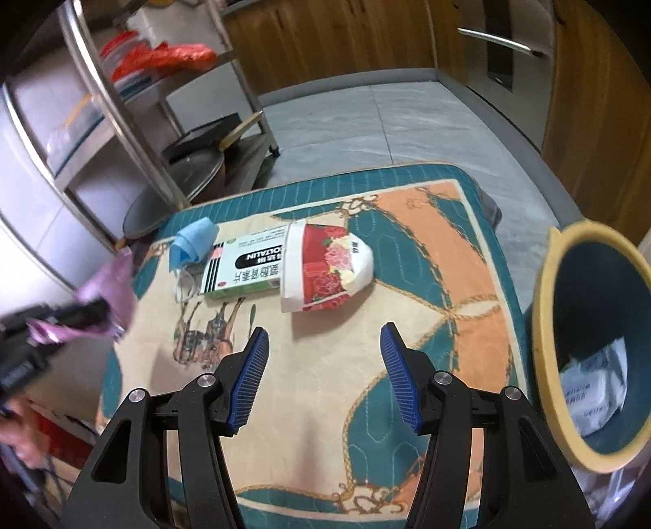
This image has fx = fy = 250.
I'd like to know the width of the crushed red floral paper cup. Use centimetres. Answer: approx. 8.2 centimeters
Which one is closer to the lens, the white-and-green cardboard medicine box or the patterned teal-and-orange table mat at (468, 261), in this image? Answer: the patterned teal-and-orange table mat
Seen from the camera, which is farther off, the crumpled blue face mask or the crushed red floral paper cup? Answer: the crumpled blue face mask
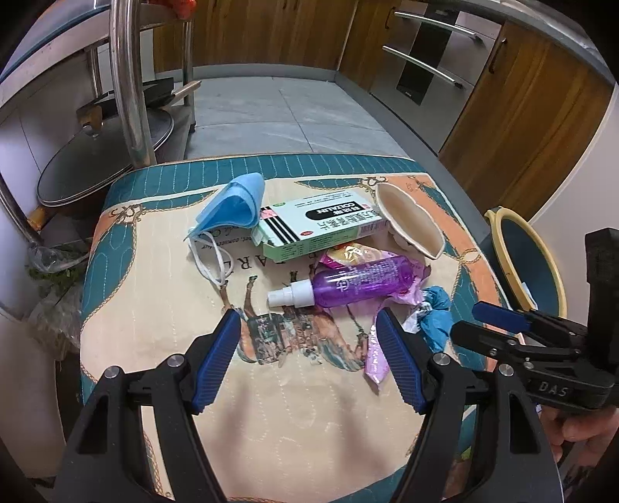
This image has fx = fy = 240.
I'd like to know the width of the purple spray bottle. Use centimetres. Answer: approx. 3.0 centimeters
Which one is closer to the lens, the green-white box or the blue face mask, in this image? Answer: the blue face mask
Seen from the camera, which is farther off, the patterned table cloth or the crushed paper cup? Answer: the crushed paper cup
